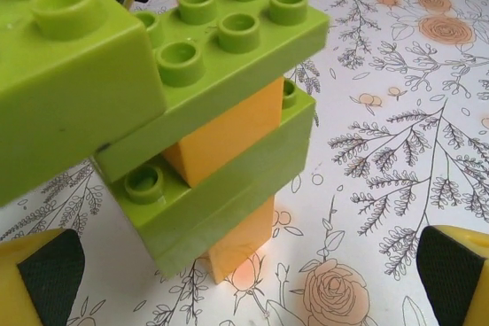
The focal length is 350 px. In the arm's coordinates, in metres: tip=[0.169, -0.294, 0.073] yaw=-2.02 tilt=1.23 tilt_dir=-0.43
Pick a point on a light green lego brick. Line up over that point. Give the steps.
Light green lego brick: pixel (57, 74)
Spot straight below the gripper: (254, 309)
Offset right in the image ≈ -0.023 m
Offset up in the image ≈ -0.005 m, ignoring height (the point only appears above the landing spot because of the viewpoint)
Image right, in the arm's axes = (cos(yaw), sin(yaw)) = (cos(-2.02), sin(-2.02)) = (-0.434, -0.901)
Image up, in the arm's axes = (-sin(yaw), cos(yaw)) = (0.901, -0.434)
Move = offset right · image right + offset up · image up = -0.023 · (-0.434, -0.901) + (-0.005) · (0.901, -0.434) = (0.005, 0.023) m
New position = tip + move = (0.169, -0.294) + (0.005, 0.023) = (0.174, -0.271) m
Length of the move = √(0.005² + 0.023²) = 0.024 m
Lined up to begin with (within 0.02 m)? 0.024 ≥ 0.02, so no
